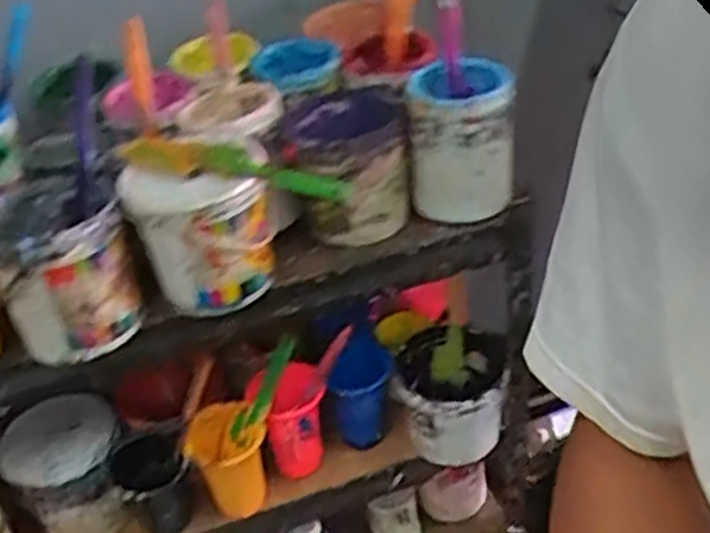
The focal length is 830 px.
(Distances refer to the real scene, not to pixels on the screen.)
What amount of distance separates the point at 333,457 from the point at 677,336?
0.677 meters

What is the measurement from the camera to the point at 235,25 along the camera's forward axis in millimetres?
789

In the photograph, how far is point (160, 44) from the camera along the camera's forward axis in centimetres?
76.2

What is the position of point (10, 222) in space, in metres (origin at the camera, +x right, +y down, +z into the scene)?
(-0.303, -0.039, 0.728)

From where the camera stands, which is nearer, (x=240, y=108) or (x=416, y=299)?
(x=240, y=108)

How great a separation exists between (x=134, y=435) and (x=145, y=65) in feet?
1.286

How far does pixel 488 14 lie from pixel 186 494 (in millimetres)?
641

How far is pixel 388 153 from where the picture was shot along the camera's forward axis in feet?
2.494

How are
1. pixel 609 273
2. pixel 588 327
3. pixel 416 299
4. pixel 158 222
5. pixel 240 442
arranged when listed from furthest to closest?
pixel 416 299
pixel 240 442
pixel 158 222
pixel 588 327
pixel 609 273

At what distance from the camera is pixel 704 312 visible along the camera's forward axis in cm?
31.3

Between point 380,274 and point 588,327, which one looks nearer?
point 588,327

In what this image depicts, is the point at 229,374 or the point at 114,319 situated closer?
the point at 114,319

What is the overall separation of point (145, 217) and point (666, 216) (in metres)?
0.471

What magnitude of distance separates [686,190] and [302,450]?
2.249 ft

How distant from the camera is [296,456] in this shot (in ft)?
3.038

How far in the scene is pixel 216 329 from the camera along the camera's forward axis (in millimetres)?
780

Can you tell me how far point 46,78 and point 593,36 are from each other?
2.163 feet

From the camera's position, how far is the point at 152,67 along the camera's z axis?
2.515 ft

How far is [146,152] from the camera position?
28.77 inches

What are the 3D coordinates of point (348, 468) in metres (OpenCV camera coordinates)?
(-0.008, 0.236, 0.967)

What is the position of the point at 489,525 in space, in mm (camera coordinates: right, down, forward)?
(189, 363, 1162)

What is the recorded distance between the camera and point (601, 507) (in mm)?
434

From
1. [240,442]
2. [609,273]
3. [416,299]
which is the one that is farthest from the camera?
[416,299]
